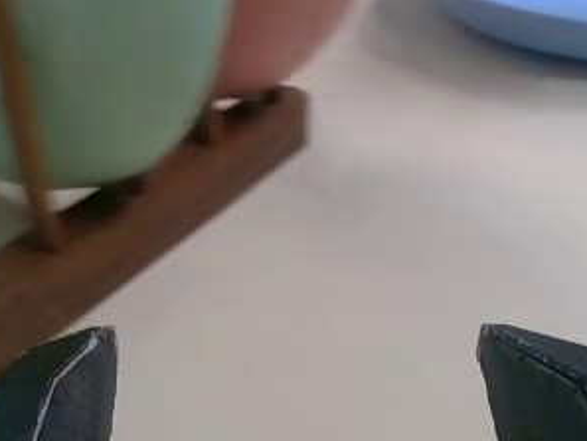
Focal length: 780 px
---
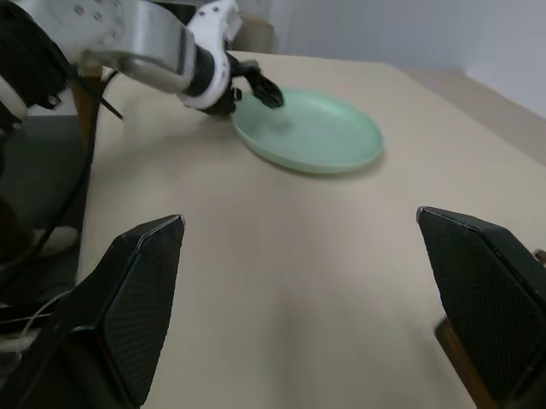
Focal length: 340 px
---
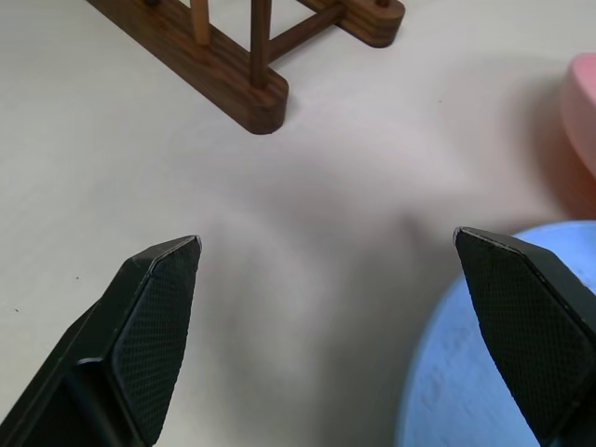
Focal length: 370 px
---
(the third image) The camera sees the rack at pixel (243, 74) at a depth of 17.3 centimeters.
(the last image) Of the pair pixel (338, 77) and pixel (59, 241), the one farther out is pixel (338, 77).
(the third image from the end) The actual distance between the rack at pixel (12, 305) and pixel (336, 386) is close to 8.6 centimeters.
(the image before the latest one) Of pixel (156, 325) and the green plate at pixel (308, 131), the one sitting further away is the green plate at pixel (308, 131).
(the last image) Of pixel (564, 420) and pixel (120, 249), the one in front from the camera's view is pixel (564, 420).
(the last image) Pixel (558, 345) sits 6.3 centimeters from the camera.
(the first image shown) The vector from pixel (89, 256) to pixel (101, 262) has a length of 0.5 centimeters.
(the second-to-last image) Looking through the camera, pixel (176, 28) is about 27.7 centimeters away.
